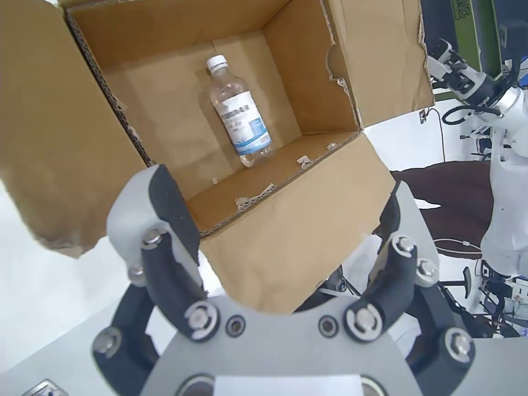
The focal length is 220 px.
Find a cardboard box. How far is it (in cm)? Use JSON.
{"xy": [332, 58], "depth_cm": 32.9}
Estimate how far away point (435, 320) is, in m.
0.066
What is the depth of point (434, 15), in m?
0.973
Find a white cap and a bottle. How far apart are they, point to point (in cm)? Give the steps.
White cap: pixel (218, 61), depth ≈ 32.8 cm
Bottle: pixel (232, 100), depth ≈ 33.3 cm
Gap across the image ≈ 6.1 cm
Depth gap = 33.3 - 32.8 = 0.5 cm
Straight-line distance = sqrt(gap across the image^2 + depth gap^2) = sqrt(6.1^2 + 0.5^2) = 6.1 cm
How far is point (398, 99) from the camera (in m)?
0.346
